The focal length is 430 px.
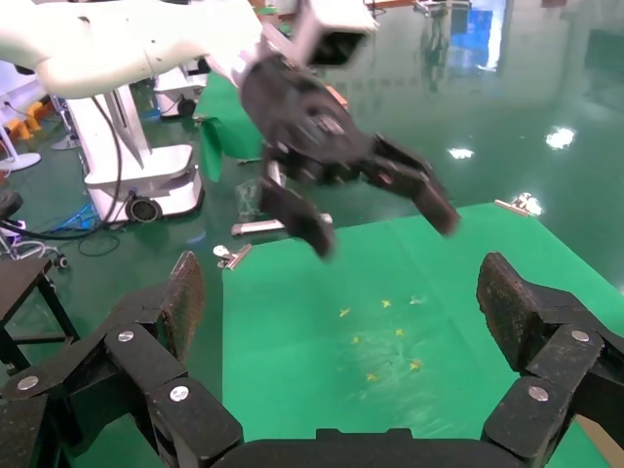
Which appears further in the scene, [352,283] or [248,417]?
[352,283]

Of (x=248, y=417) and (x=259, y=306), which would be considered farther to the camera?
(x=259, y=306)

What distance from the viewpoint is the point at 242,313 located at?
66.1 cm

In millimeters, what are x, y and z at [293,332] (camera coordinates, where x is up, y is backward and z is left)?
(-144, -617, 26)

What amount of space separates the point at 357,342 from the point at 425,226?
0.34 metres

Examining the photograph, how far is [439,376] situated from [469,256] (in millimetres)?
274

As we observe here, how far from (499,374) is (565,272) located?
261 mm

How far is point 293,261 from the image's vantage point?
2.504 ft

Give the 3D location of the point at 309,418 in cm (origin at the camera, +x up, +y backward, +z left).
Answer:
(-21.8, -49.8, 0.3)

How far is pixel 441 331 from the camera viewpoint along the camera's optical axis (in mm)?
598

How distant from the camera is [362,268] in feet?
2.41

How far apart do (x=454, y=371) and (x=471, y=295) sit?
156 mm

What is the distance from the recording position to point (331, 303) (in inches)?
26.07

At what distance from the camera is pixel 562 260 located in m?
0.71

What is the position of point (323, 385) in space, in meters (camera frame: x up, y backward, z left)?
(-0.192, -0.535, -0.014)

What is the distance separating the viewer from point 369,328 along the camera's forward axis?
61.4 cm

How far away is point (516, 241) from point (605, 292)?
17.0 cm

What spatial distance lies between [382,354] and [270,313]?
7.26 inches

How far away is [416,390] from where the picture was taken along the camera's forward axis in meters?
0.52

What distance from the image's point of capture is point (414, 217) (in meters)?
0.86
